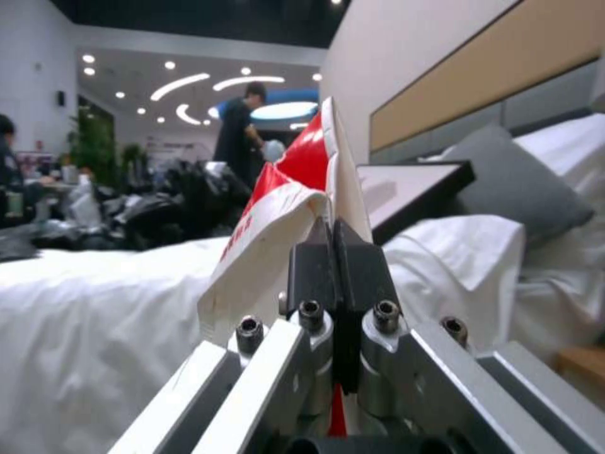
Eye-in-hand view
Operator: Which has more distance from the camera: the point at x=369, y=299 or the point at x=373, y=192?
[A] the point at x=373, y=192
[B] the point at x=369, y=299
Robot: [A] the point at x=373, y=192
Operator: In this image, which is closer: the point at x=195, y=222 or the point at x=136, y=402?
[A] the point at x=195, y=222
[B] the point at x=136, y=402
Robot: [B] the point at x=136, y=402
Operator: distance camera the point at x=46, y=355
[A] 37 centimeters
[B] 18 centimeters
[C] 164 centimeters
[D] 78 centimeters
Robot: [A] 37 centimeters
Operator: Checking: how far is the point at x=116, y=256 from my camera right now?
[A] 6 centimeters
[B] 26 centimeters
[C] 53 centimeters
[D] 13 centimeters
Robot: [C] 53 centimeters
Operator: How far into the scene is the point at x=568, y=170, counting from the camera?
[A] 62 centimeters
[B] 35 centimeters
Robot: [A] 62 centimeters
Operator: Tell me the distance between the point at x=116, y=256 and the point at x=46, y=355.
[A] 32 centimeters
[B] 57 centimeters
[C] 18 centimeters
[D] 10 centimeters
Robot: [C] 18 centimeters
